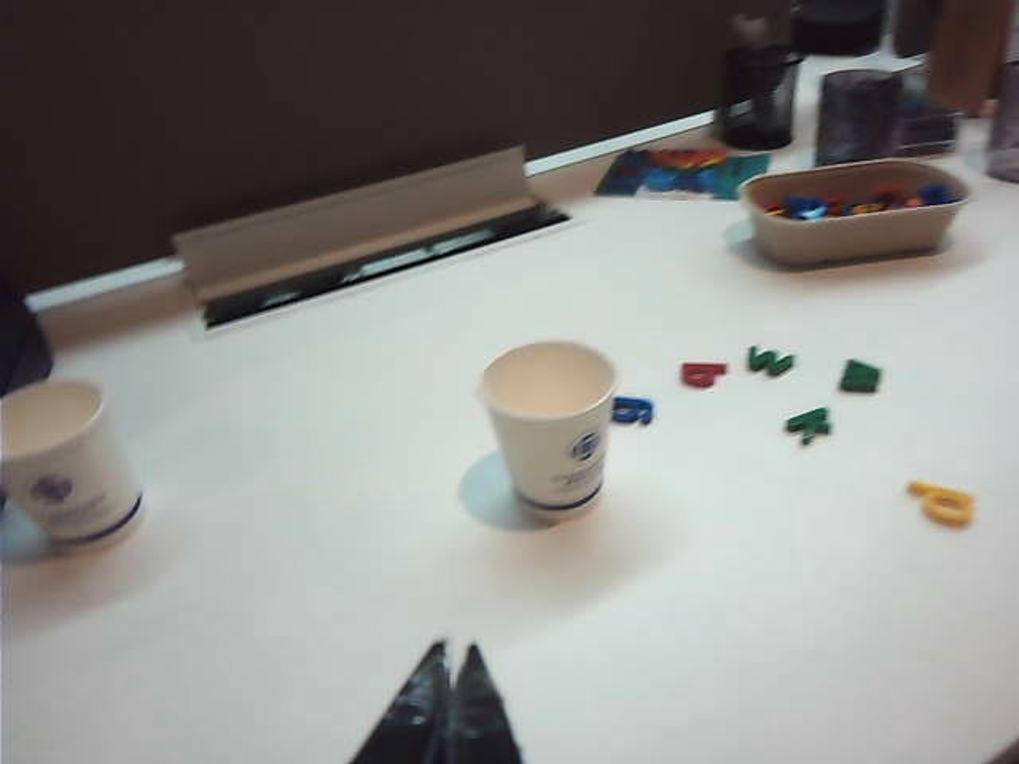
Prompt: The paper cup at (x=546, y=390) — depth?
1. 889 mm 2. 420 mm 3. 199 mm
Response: 2. 420 mm

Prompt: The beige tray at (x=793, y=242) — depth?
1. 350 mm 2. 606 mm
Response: 2. 606 mm

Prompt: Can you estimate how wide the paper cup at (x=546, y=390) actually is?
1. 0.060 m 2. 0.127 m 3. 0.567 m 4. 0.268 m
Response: 1. 0.060 m

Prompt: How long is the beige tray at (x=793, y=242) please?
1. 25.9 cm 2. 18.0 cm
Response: 2. 18.0 cm

